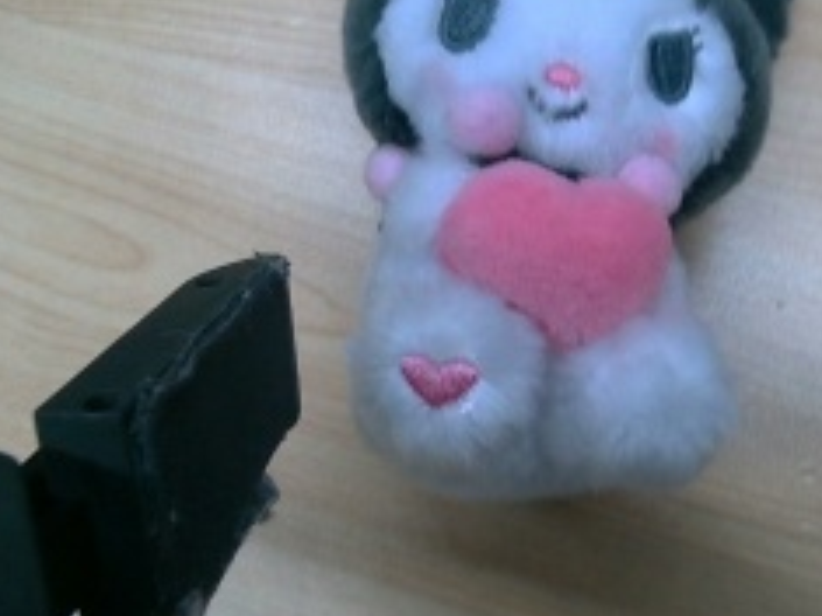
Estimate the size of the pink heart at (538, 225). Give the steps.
Real size ≈ 2.8 cm
Opposite edges: (474, 179), (649, 307)
Size in pixels = √((649 - 474)² + (307 - 179)²) = 217 px
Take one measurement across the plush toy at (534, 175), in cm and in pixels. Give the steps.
Real size ≈ 6.1 cm
Opposite edges: (369, 175), (743, 175)
Size in pixels = 743 - 369 = 374 px
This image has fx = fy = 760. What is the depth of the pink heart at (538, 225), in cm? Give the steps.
Depth = focal length · real size / size in pixels = 760 · 2.8 / 217 = 9.8 cm
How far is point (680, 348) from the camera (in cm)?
9.7
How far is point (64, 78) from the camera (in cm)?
17.0
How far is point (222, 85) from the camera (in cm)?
16.8
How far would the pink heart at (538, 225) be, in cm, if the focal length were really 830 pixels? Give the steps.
Depth = focal length · real size / size in pixels = 830 · 2.8 / 217 = 10.7 cm
